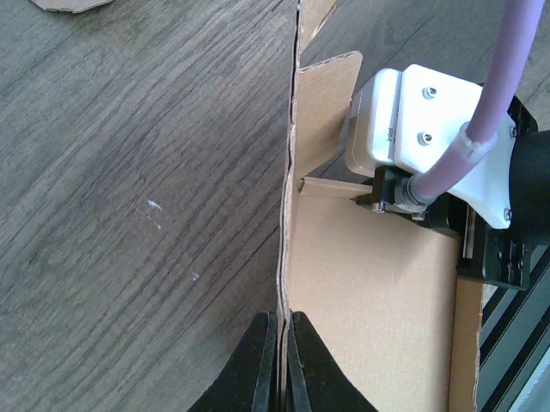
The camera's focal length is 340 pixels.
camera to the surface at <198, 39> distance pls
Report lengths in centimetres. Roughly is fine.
It's roughly 27 centimetres from the lens.

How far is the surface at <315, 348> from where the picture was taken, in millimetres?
Somewhere near 68 millimetres.

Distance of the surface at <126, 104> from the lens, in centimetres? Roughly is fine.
Around 26 centimetres.

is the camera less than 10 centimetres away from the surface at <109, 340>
nope

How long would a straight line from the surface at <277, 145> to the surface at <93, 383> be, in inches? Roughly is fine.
Roughly 9 inches.

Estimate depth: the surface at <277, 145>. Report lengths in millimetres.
273 millimetres from the camera.

